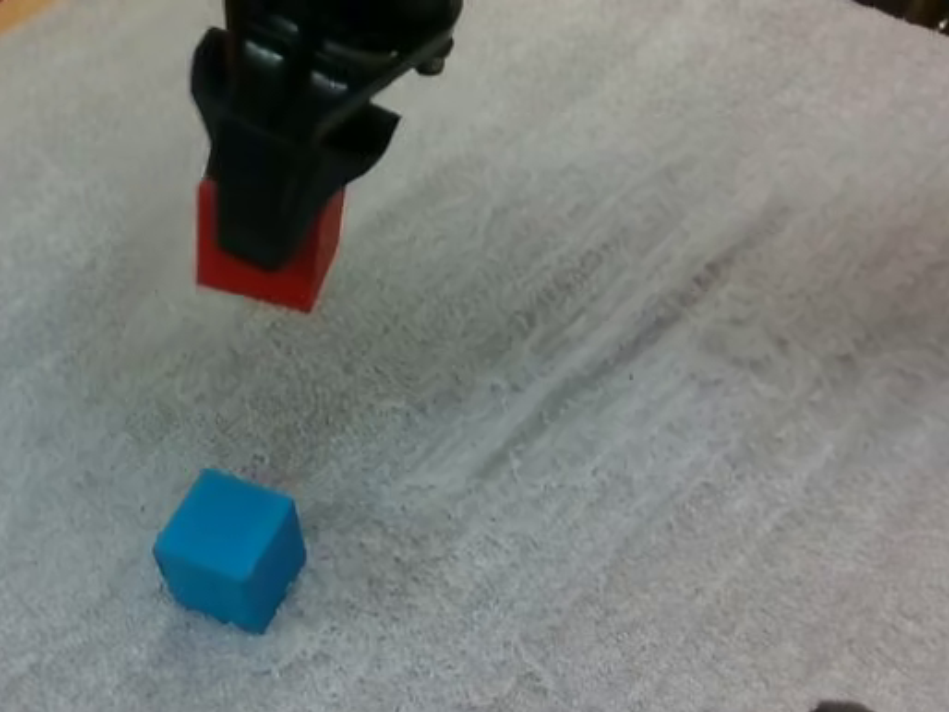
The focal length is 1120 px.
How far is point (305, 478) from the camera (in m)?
0.476
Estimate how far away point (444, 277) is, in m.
0.545
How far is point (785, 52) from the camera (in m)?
0.637
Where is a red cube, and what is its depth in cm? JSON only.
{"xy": [279, 284], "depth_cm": 35.6}
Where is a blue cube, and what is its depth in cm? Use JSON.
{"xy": [229, 546], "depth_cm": 40.8}
